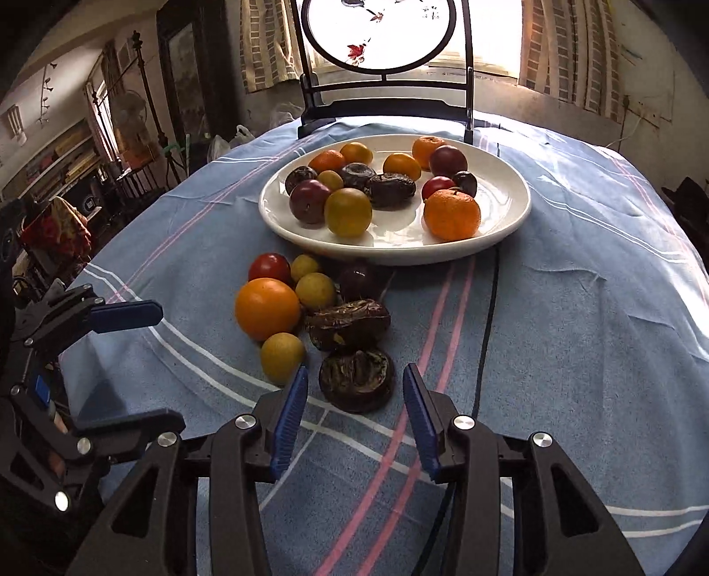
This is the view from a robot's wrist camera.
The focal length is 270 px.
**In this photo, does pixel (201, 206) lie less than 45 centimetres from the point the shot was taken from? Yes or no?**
Yes.

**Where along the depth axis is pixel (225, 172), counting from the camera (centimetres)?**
The camera is 39.3 centimetres from pixel (225, 172).

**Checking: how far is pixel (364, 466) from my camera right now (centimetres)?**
It's about 10.6 centimetres away.

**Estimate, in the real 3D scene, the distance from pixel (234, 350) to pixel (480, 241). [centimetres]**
They're about 16.7 centimetres apart.

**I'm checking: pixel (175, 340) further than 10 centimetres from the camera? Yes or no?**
Yes.

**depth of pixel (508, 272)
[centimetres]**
Maybe 17.8 centimetres.

